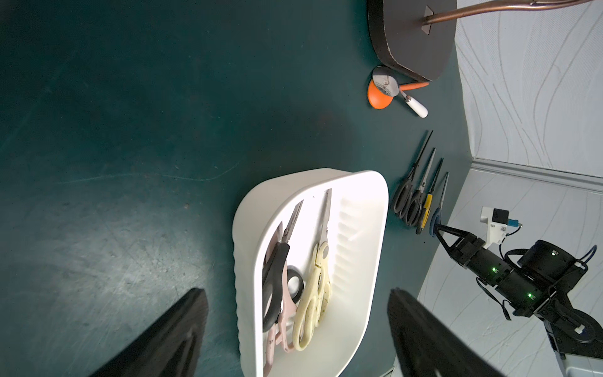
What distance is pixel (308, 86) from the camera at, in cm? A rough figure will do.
About 20 cm.
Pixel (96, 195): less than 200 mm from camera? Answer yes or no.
yes
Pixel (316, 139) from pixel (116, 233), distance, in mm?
Somewhere around 176 mm.
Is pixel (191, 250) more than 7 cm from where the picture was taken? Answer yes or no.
yes
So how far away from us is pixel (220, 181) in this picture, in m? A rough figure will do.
About 0.17 m.
